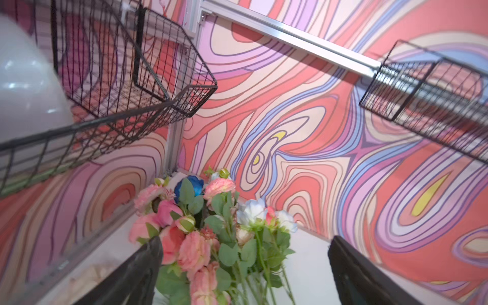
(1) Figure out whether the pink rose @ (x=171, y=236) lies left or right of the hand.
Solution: Pretty sure it's left.
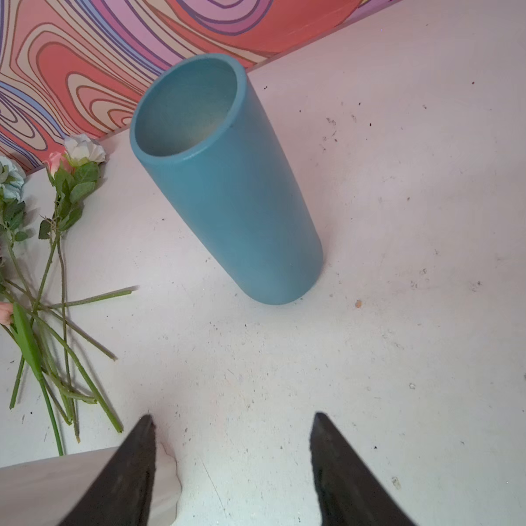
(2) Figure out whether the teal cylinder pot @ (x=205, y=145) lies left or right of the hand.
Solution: Pretty sure it's left.
